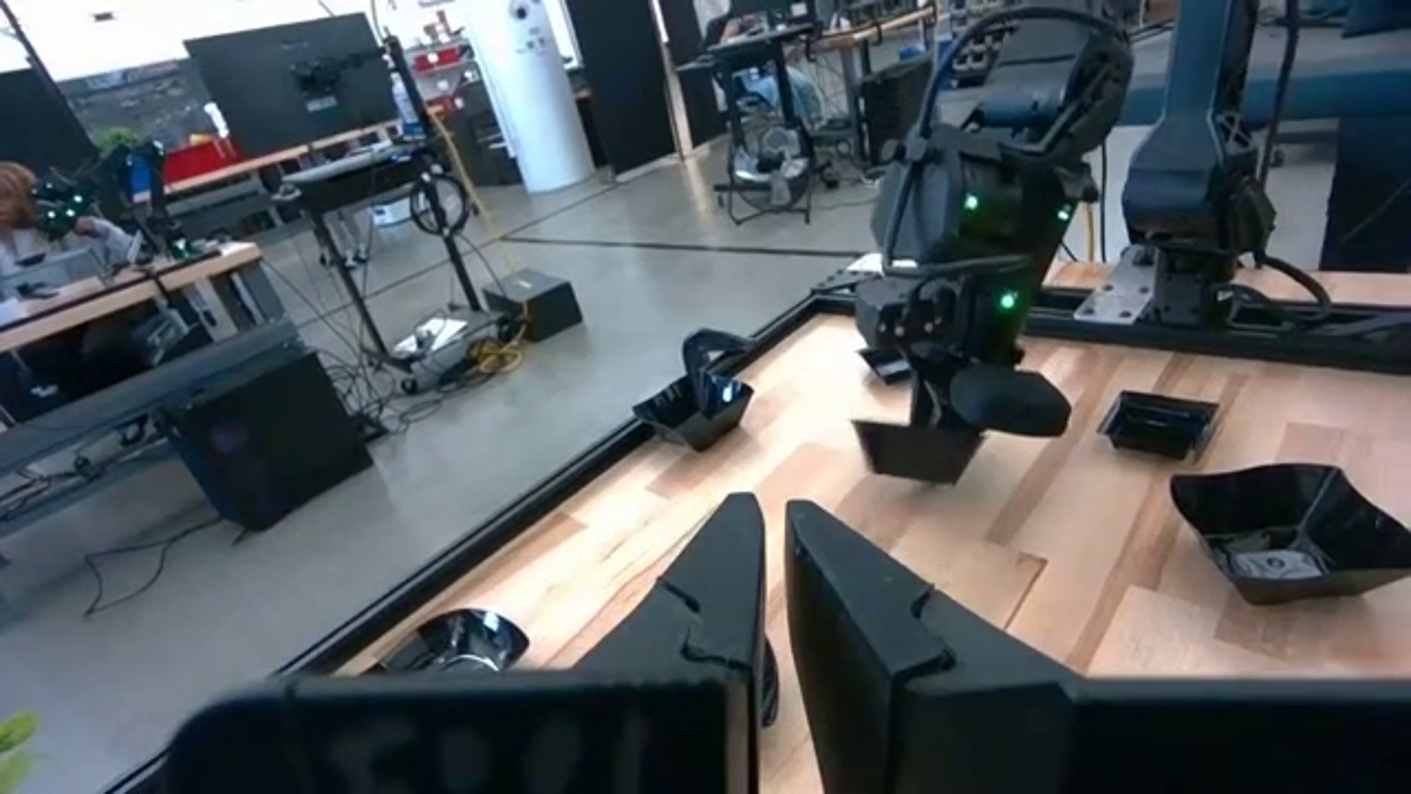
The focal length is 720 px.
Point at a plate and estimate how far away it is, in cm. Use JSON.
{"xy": [924, 448], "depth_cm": 49.0}
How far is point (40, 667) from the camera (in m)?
2.071
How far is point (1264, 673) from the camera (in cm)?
33.4
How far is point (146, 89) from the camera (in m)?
3.932
